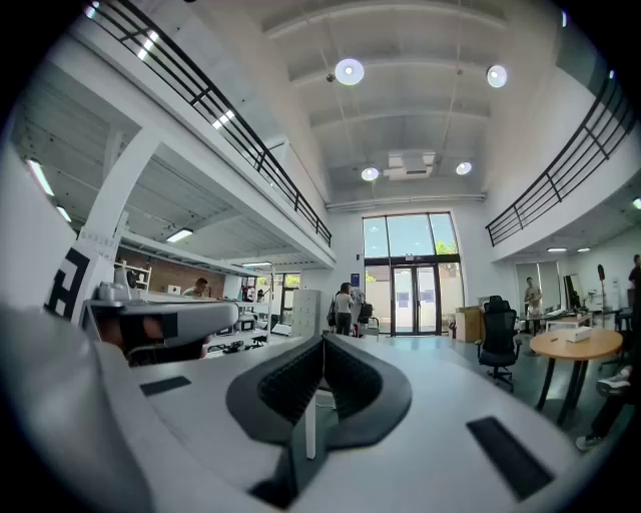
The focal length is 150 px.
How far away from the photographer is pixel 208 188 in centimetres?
151.2

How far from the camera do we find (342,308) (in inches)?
151.33

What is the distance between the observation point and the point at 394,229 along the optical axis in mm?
5682

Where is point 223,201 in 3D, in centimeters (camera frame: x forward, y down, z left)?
(221.8, -99.1, 169.8)

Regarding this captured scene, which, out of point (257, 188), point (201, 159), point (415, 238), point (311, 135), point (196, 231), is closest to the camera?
point (201, 159)

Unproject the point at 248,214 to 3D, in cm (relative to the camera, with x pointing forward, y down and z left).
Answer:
(214.0, -69.4, 114.7)

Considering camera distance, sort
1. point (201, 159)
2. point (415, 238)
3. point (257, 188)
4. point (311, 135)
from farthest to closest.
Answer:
point (415, 238), point (311, 135), point (257, 188), point (201, 159)

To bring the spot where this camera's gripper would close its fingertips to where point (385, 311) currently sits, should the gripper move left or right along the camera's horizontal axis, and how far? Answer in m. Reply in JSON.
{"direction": "right", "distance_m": 2.210}

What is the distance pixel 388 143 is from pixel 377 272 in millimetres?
4616

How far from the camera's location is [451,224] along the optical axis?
16.343ft

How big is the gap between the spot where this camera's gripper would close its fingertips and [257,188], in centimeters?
237.1

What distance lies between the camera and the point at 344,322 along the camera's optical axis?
3.785 metres

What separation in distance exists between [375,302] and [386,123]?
19.766 feet

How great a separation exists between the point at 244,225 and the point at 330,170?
4.212 metres

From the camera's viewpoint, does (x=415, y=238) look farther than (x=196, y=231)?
Yes

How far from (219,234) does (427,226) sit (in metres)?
7.078

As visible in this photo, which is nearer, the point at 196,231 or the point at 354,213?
the point at 196,231

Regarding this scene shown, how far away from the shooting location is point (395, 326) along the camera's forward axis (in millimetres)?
4840

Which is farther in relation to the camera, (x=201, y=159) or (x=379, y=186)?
(x=379, y=186)

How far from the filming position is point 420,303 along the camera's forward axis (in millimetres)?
4768

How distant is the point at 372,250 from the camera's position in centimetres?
572.1

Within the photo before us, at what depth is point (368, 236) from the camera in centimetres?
591.5

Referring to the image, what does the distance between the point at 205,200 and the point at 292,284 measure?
4.791m

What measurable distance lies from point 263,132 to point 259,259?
3.842 metres

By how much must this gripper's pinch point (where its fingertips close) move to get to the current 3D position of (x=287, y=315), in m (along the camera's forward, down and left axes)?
(6.039, 2.290, 1.508)

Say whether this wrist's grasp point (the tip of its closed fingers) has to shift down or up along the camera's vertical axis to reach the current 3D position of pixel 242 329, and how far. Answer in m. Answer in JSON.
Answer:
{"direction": "down", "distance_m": 0.950}

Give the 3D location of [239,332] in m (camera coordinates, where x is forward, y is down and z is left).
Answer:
(1.875, 1.024, 1.188)
